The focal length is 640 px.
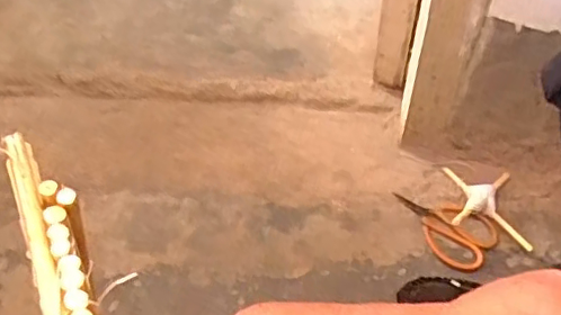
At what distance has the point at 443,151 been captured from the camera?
782mm

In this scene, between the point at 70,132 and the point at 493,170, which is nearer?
the point at 493,170

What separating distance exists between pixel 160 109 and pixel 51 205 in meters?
0.579

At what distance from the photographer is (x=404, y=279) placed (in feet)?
2.311

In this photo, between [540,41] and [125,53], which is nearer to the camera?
[540,41]

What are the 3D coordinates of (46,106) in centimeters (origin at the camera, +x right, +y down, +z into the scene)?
(-31.5, -6.9, 86.9)

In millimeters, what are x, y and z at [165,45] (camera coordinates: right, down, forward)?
(-163, -158, 908)

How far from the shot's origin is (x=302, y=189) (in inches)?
31.36

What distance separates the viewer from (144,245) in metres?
0.741

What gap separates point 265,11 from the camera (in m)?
0.954

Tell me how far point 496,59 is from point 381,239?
0.232 m

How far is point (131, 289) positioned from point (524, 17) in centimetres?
49.3

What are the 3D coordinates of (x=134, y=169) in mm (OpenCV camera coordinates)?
(-185, 15, 819)

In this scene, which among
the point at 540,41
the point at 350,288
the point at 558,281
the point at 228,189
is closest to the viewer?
the point at 558,281

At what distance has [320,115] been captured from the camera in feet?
2.726

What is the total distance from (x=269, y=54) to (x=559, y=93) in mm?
535

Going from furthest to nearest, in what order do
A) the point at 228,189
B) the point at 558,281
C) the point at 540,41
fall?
the point at 228,189 → the point at 540,41 → the point at 558,281

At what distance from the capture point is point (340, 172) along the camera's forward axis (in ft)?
2.601

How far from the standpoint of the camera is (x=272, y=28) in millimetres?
928

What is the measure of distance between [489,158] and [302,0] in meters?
0.378

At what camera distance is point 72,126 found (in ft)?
2.801

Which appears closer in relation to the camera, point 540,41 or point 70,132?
point 540,41

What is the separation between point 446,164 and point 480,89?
0.372ft
